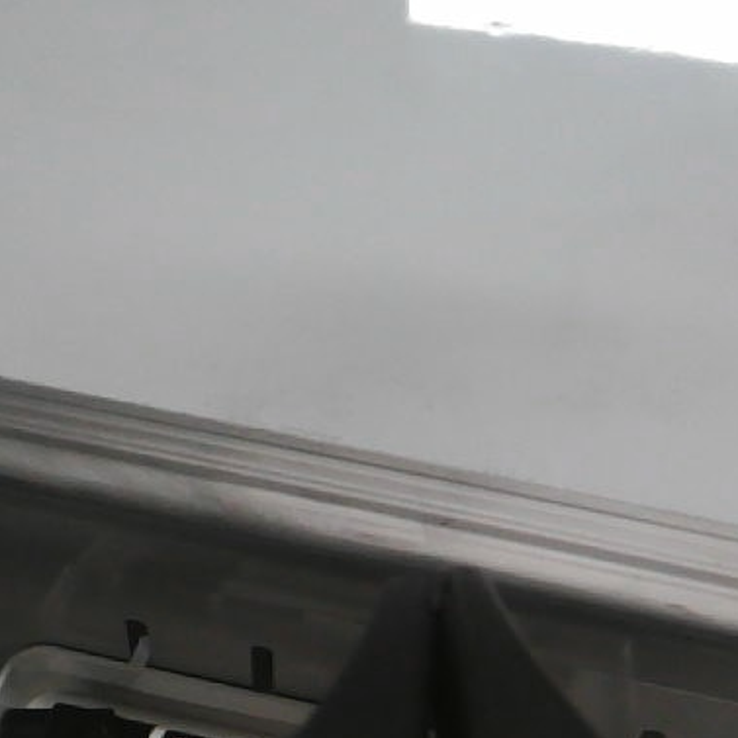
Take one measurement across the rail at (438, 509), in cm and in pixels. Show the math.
Actual size ≈ 1.7 cm
Opposite edges: (429, 554), (448, 468)
Apparent size = sqrt((448 - 429)^2 + (554 - 468)^2) = 88 px
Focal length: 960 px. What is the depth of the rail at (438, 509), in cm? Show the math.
Depth = focal length * actual size / apparent size = 960 * 1.7 / 88 = 18.5 cm
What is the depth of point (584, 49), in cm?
20.0
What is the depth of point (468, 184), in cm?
20.0
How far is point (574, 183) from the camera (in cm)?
19.9
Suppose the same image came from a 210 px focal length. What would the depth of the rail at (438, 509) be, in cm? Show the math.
Depth = focal length * actual size / apparent size = 210 * 1.7 / 88 = 4.1 cm
